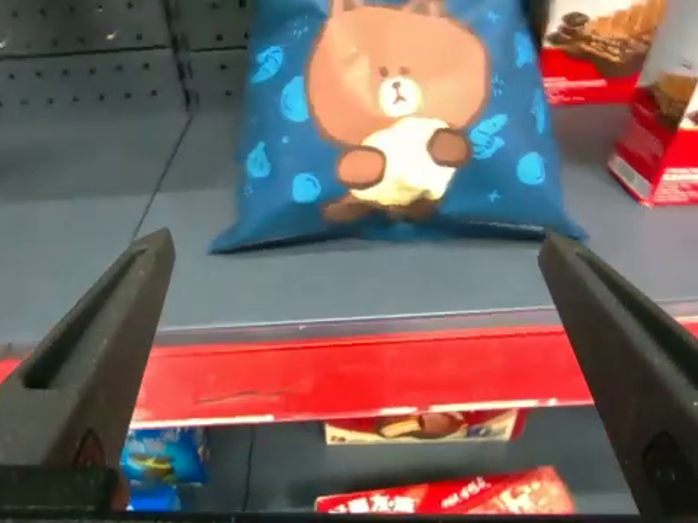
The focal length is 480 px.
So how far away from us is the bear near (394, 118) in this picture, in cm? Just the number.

22.8

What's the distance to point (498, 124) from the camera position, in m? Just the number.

0.232

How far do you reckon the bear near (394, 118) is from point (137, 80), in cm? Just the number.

35.2

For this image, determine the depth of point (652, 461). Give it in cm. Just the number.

8.2

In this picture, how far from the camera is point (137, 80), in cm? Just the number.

46.6

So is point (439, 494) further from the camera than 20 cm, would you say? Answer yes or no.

Yes.

